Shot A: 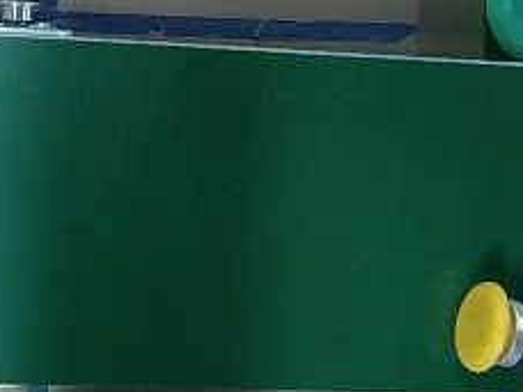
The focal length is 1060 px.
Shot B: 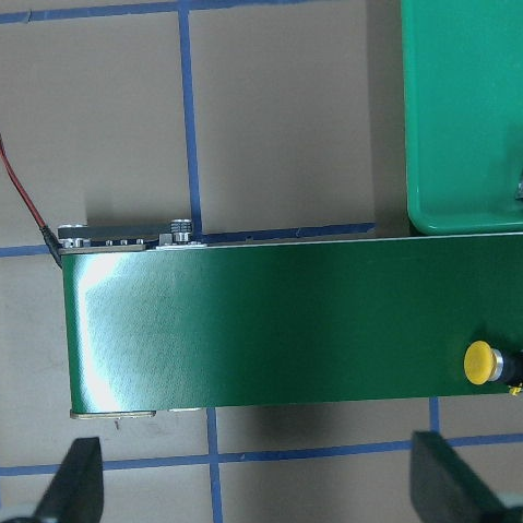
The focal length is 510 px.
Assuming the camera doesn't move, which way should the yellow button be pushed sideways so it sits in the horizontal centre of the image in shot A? left
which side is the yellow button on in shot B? right
